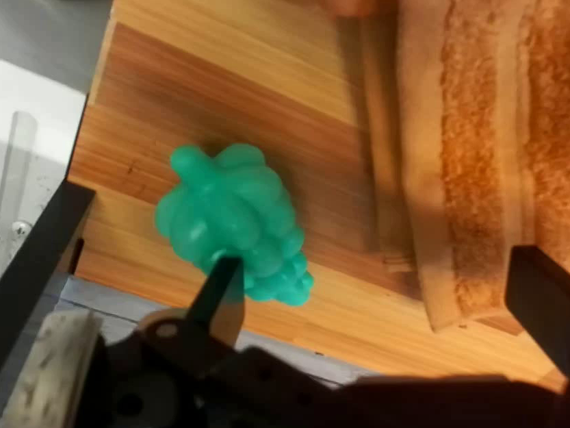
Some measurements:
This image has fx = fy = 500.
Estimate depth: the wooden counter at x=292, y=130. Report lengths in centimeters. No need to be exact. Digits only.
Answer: 17
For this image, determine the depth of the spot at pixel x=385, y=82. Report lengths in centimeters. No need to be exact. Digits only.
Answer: 15
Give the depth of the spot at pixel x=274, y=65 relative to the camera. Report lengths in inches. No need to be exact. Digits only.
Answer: 6
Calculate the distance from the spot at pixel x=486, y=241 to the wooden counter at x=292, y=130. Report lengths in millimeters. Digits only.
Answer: 74
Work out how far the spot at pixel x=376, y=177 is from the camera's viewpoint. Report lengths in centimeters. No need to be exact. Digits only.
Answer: 17
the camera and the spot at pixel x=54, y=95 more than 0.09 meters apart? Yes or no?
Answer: Yes.
